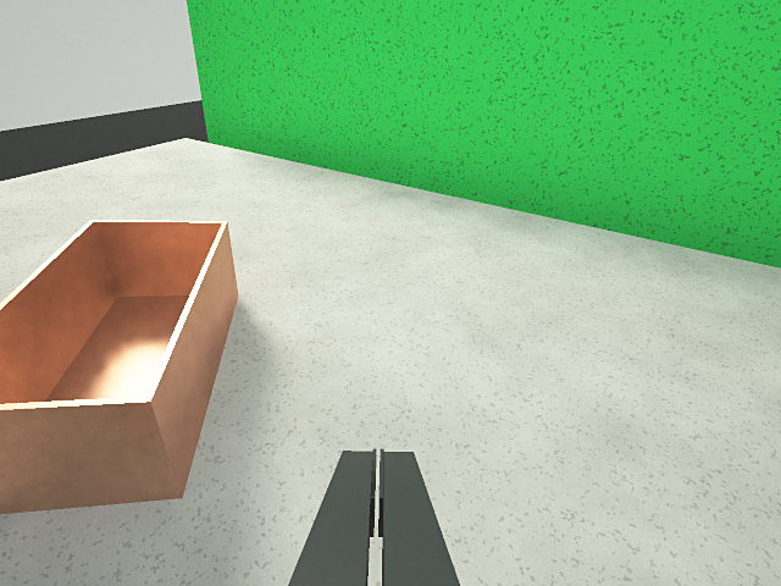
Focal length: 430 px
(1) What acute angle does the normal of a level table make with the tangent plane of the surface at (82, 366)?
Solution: 90 deg
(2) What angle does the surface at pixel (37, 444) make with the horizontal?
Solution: 90 deg
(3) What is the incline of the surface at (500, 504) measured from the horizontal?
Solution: 0 deg
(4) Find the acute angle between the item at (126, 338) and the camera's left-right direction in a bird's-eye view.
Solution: 82 deg
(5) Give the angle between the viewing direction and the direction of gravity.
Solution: 57 deg
